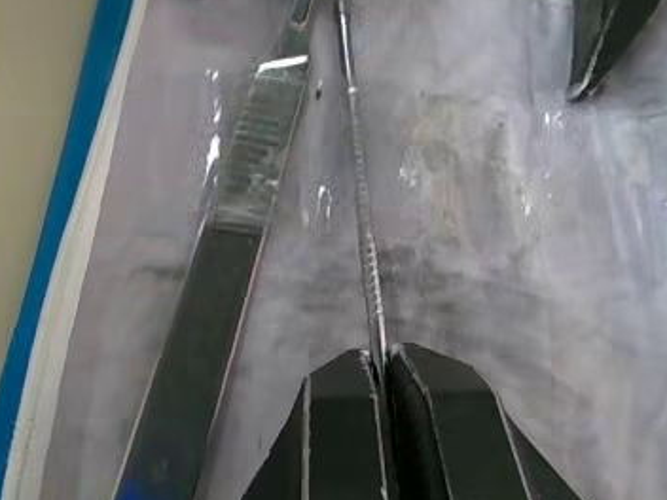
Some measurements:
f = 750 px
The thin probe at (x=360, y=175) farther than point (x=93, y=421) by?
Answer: ~2.5 centimeters
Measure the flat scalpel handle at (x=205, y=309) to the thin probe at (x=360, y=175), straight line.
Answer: ~3.7 centimeters
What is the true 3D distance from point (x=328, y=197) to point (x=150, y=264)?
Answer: ~3.2 centimeters
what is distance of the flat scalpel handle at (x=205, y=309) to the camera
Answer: ~11.6 centimeters
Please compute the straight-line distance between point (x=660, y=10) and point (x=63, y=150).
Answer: ~11.9 centimeters
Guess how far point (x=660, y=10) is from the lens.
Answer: ~15.4 centimeters
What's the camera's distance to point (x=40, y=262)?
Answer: ~12.1 centimeters
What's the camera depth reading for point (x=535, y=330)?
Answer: ~12.3 centimeters
